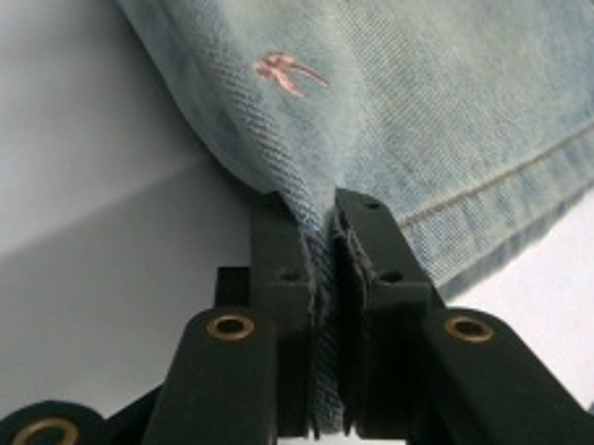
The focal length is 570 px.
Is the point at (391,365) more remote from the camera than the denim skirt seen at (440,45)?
no
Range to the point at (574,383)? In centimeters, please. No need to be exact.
roughly 21 centimeters
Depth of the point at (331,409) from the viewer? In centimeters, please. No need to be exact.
roughly 9 centimeters
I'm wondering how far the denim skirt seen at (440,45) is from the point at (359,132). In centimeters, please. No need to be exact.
roughly 5 centimeters
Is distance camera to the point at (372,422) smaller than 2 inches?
no
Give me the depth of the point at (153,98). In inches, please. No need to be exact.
roughly 6 inches
